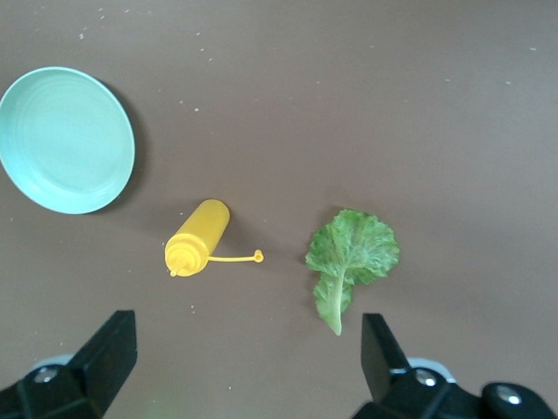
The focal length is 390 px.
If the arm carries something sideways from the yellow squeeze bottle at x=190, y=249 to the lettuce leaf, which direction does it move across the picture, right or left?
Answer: right
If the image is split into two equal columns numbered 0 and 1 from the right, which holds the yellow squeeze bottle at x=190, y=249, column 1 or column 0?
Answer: column 1
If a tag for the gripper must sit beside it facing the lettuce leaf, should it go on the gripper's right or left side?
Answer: right
